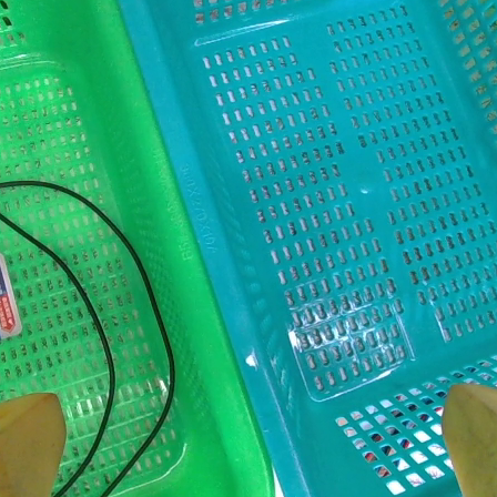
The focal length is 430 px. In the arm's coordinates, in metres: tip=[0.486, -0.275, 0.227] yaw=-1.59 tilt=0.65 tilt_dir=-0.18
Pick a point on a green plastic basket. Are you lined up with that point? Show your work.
Green plastic basket: pixel (14, 82)
Going straight down, the gripper lands at: (224, 372)
Error right in the picture ≈ -0.139 m
Error up in the picture ≈ 0.190 m
Picture right, in the arm's axes = (cos(yaw), sin(yaw)) = (cos(-1.59), sin(-1.59)) = (-0.019, -1.000)
Picture up, in the arm's axes = (-sin(yaw), cos(yaw)) = (1.000, -0.019)
Move = error right · picture right + error up · picture up = -0.139 · (-0.019, -1.000) + 0.190 · (1.000, -0.019) = (0.193, 0.135) m
Goal = tip + move = (0.486, -0.275) + (0.193, 0.135) = (0.679, -0.140) m
Length of the move = √(0.193² + 0.135²) = 0.236 m
Lined up (within 0.02 m)? 0.236 ≥ 0.02, so no
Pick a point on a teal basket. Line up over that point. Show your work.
Teal basket: pixel (382, 152)
Going straight down, the gripper lands at: (224, 372)
Error right in the picture ≈ 0.123 m
Error up in the picture ≈ 0.147 m
Picture right, in the arm's axes = (cos(yaw), sin(yaw)) = (cos(-1.59), sin(-1.59)) = (-0.019, -1.000)
Picture up, in the arm's axes = (-sin(yaw), cos(yaw)) = (1.000, -0.019)
Move = error right · picture right + error up · picture up = 0.123 · (-0.019, -1.000) + 0.147 · (1.000, -0.019) = (0.145, -0.126) m
Goal = tip + move = (0.486, -0.275) + (0.145, -0.126) = (0.631, -0.401) m
Length of the move = √(0.145² + (-0.126)²) = 0.192 m
Lined up before the move (within 0.02 m)? 0.192 ≥ 0.02, so no
